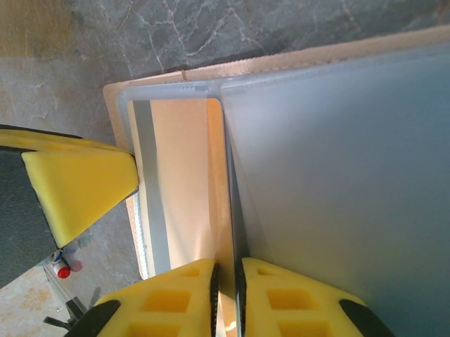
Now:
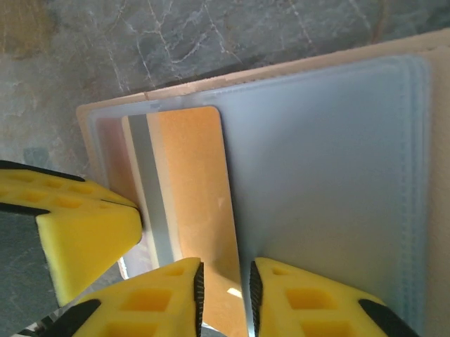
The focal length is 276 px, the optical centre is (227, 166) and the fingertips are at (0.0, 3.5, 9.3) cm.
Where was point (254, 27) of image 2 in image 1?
[279, 6]
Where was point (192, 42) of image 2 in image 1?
[208, 31]
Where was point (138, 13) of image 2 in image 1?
[149, 3]
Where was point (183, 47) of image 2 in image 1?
[198, 37]
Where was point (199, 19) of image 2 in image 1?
[215, 3]
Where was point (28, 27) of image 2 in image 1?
[46, 28]
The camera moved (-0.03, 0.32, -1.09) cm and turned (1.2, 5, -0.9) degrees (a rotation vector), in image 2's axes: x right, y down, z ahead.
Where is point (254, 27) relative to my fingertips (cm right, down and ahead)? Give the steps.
Match in image 1: (279, 6)
Lens distortion: small
With the camera's turn undone = (279, 6) rotated by (-1.2, -5, 0.9) degrees = (256, 16)
Parallax in y = 16 - 27 = -11 px
Pixels from centre = 16 - 166 = -150 px
Depth = (focal length * move down - pixels from centre * move ahead) / parallax = (276 * 0.32 - (-150) * (-1.09)) / (-11) = (88.32 - 163.5) / (-11) = -75.18 / (-11) = 6.8 cm
Right of the camera = (x - centre x) * depth / focal length = (254 - 227) * 6.8 / 276 = 0.7 cm
Down from the camera = (y - centre y) * depth / focal length = (27 - 166) * 6.8 / 276 = -3.4 cm
From the fingertips = (right, down, depth) - fingertips = (0.7, -3.4, 6.8) - (0.0, 3.5, 9.3) = (0.7, -6.9, -2.5) cm
Is that point where the fingertips would close? no
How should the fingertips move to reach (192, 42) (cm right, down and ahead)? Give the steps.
Match in image 1: (208, 31)
Lens distortion: small
With the camera's turn undone = (208, 31) rotated by (-1.2, -5, 0.9) degrees = (186, 36)
Parallax in x = 186 - 192 = -6 px, too small to triangulate
Estimated depth ≈ 8.9 cm
Right of the camera = (x - centre x) * depth / focal length = (192 - 227) * 8.9 / 276 = -1.1 cm
Down from the camera = (y - centre y) * depth / focal length = (42 - 166) * 8.9 / 276 = -4.0 cm
From the fingertips = (right, down, depth) - fingertips = (-1.1, -4.0, 8.9) - (0.0, 3.5, 9.3) = (-1.1, -7.5, -0.4) cm
Is that point where the fingertips would close? no
